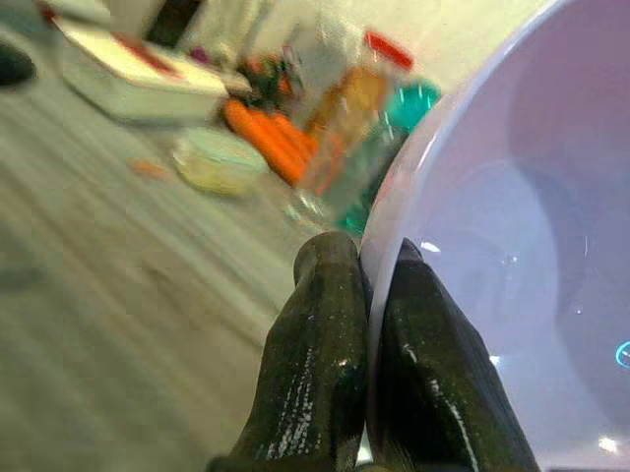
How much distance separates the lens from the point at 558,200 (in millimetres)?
128

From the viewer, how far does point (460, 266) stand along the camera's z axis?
122 millimetres

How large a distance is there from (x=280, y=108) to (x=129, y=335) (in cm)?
55.6

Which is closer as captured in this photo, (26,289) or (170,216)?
(26,289)

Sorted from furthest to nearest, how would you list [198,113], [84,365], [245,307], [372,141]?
[198,113], [372,141], [245,307], [84,365]

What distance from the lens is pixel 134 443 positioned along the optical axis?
0.184m

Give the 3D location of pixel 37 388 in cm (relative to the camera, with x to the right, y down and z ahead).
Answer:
(-12.4, 7.2, 18.1)

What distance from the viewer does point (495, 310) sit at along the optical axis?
131mm

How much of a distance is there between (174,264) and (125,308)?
6.4 centimetres

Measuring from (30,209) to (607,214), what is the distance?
31.7 centimetres

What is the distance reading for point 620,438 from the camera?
131 millimetres

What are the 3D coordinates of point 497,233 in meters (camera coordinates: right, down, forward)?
(0.060, 0.001, 0.127)

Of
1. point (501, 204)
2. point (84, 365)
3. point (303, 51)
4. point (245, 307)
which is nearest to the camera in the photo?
point (501, 204)

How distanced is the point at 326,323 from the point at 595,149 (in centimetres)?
11.1

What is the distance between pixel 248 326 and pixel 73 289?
116 mm

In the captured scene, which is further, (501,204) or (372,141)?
(372,141)

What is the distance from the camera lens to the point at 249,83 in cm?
68.0

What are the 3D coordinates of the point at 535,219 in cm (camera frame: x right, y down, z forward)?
(7.3, -0.4, 12.9)

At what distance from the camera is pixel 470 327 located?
6.3 cm

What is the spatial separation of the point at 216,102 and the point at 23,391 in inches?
17.18

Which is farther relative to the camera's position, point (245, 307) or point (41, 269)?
point (245, 307)

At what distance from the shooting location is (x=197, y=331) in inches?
10.24

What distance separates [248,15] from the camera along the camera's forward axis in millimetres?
906
